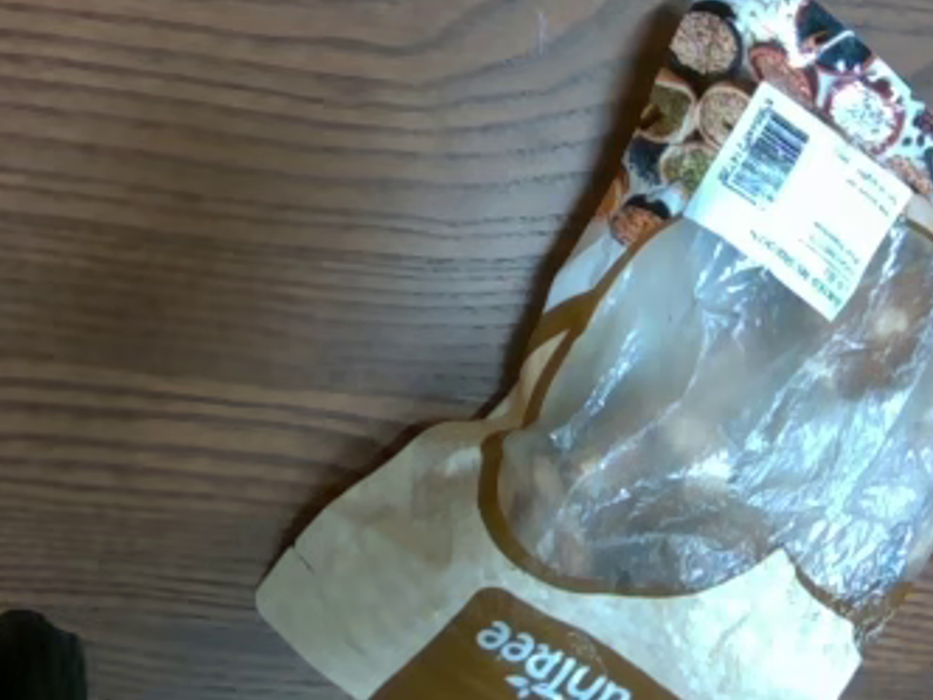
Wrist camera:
For the TCP to aim directly at the white label near (799, 201), the required in-plane correction is 70 mm to the right and 7 mm up.
Looking through the camera, the bag near (594, 591) is about 222 mm away.
Compared with the jaws, the bag near (594, 591) is off to the right.
